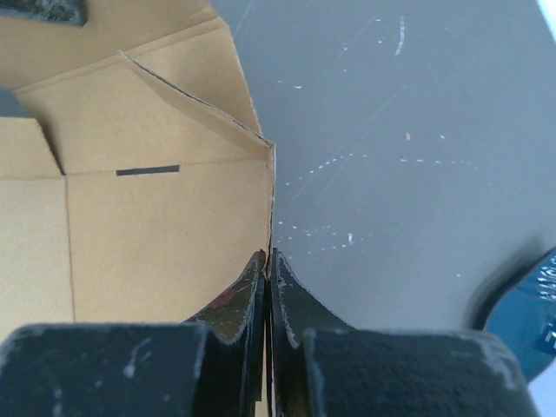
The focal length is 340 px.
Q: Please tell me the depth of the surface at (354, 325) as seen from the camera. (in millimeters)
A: About 373 millimeters
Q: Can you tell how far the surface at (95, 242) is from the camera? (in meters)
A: About 0.241 meters
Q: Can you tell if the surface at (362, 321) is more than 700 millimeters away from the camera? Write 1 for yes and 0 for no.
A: 0
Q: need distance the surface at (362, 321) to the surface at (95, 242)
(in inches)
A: About 11.0 inches
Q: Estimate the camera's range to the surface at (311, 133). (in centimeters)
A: About 33.1 centimeters
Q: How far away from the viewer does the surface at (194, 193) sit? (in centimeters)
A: About 19.5 centimeters
